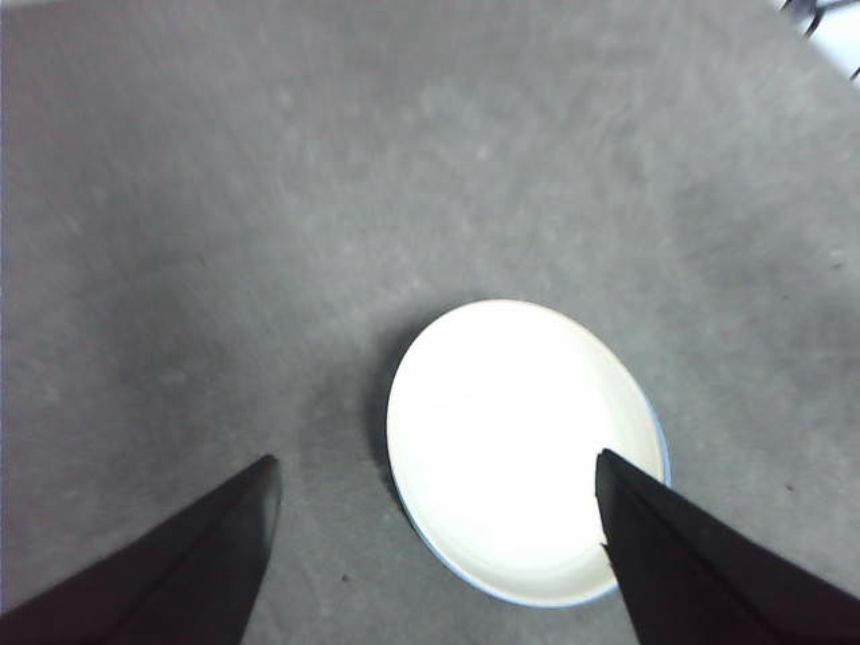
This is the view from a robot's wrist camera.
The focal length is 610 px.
The approach-axis offset between the TCP and the white plate @ (508, 399) is 0.29 meters.
